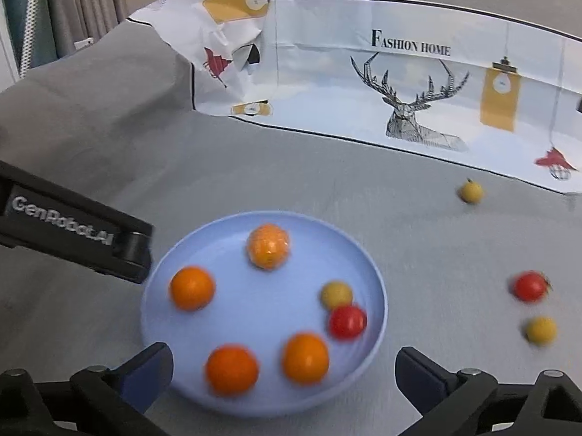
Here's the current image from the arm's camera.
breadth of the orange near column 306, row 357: 33 mm
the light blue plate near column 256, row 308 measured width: 193 mm
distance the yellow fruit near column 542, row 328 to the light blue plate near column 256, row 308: 249 mm
